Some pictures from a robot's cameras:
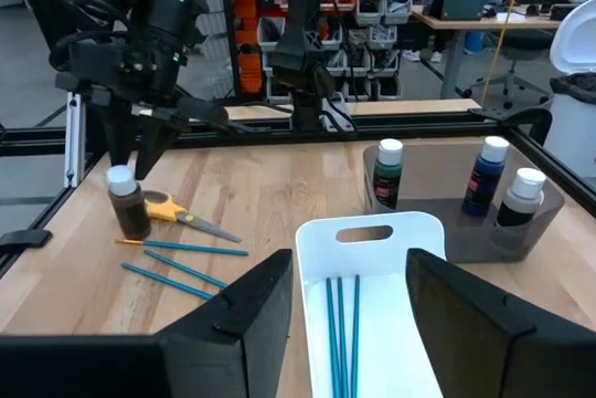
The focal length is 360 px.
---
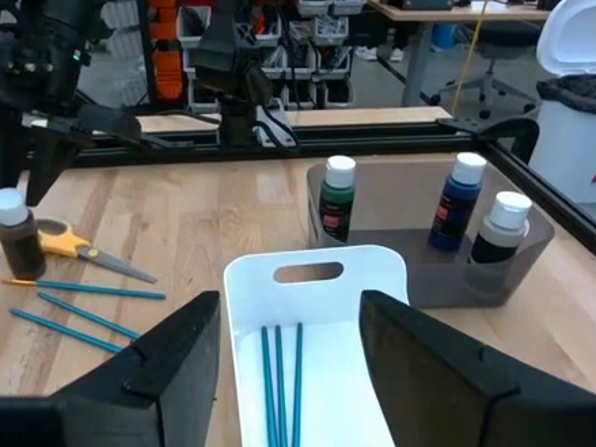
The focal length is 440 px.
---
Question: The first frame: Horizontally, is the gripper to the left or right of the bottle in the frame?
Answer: right

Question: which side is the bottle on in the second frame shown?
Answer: left

